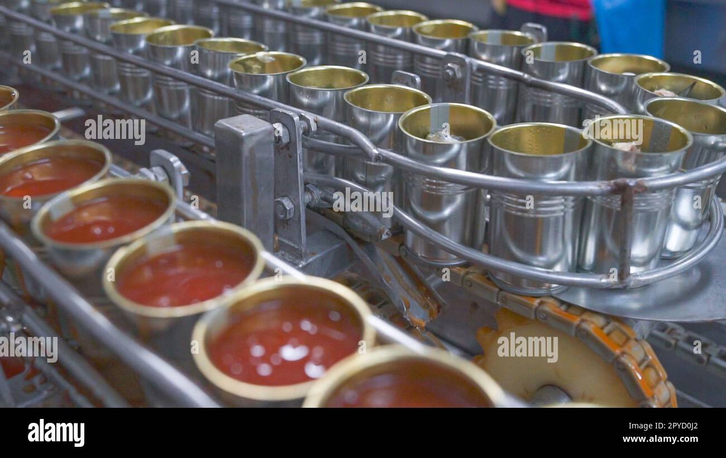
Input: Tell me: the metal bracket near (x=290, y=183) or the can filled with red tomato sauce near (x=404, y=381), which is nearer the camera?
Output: The can filled with red tomato sauce
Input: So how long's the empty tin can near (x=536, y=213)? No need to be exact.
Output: 8 cm
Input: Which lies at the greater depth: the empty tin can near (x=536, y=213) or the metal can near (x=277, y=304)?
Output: The empty tin can
